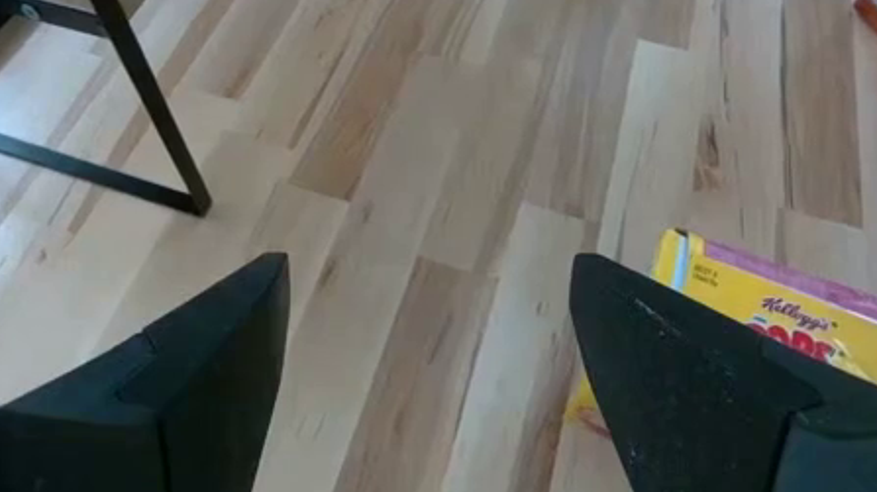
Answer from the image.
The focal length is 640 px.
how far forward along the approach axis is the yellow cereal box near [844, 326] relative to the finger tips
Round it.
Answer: around 6 centimeters
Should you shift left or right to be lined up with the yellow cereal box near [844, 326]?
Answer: right
